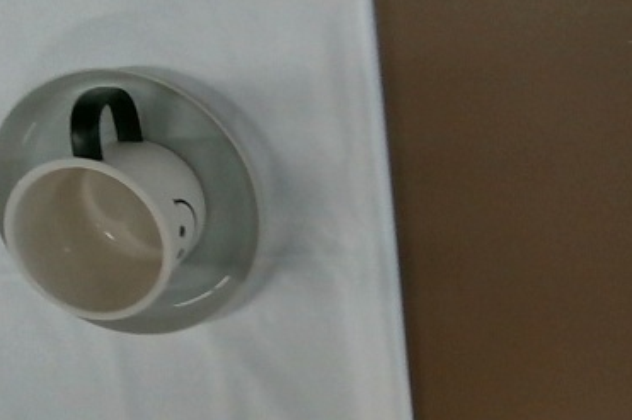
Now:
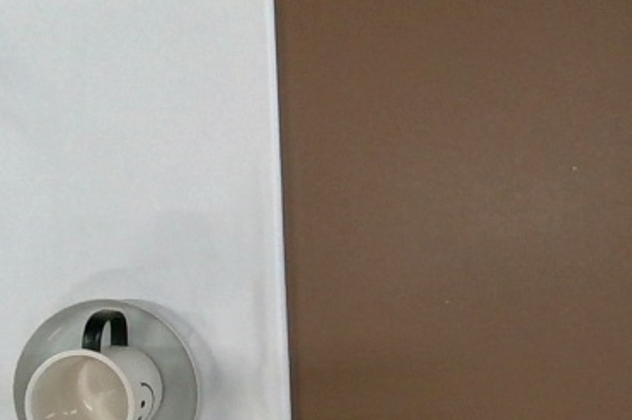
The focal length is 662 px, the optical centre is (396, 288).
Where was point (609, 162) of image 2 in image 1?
out of view
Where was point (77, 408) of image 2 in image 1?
[90, 237]
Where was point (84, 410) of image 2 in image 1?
[100, 238]
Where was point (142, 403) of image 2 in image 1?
[181, 231]
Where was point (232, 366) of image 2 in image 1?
[303, 161]
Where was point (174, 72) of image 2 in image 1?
out of view
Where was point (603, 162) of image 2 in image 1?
out of view
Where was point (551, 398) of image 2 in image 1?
out of view
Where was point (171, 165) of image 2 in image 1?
out of view
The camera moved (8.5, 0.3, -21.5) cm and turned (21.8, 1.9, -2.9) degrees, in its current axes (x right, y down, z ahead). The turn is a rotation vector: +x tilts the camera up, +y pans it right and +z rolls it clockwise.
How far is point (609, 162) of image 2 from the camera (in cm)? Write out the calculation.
Same point in image 1: out of view, so can't triangulate
Estimated depth: about 62.6 cm
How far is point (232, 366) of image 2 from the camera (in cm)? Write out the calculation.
Same point in image 1: (303, 161)
Lens distortion: small
Without the rotation = (303, 161) rotated by (-21.8, -1.9, 2.9) degrees = (280, 411)
Disparity in x = 280 - 232 = 48 px
Pixels from centre = 280 - 396 = -116 px
Depth = (focal length * move right - pixels from centre * move ahead) / disparity = (662 * 8.5 - (-116) * (-21.5)) / 48 = (5627 - 2494) / 48 = 3133 / 48 = 65.3 cm
